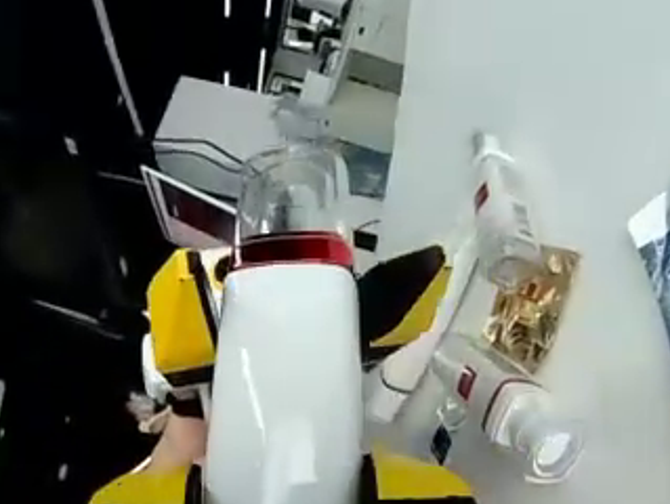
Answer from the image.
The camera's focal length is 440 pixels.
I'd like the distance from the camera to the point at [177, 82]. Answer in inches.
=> Somewhere near 183.9 inches.
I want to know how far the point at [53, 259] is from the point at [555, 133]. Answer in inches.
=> Estimated: 41.1 inches.
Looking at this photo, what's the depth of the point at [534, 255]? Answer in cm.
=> I'd estimate 21.1 centimetres.
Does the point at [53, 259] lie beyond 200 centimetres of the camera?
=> Nope
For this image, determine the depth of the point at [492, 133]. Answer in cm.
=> 32.7 centimetres or so.
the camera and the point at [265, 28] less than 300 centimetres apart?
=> Nope
